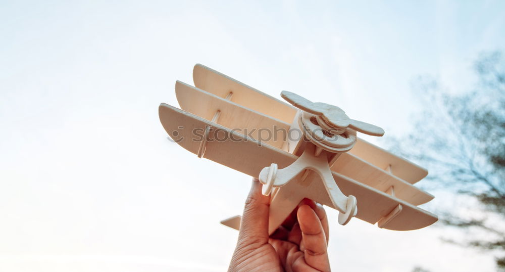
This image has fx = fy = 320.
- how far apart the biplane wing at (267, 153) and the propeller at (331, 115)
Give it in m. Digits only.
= 0.053
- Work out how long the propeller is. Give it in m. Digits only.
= 0.077
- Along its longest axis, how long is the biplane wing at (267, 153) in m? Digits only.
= 0.216
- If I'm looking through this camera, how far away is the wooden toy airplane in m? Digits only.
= 0.234
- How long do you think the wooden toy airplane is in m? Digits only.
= 0.228
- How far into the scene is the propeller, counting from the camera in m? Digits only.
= 0.223
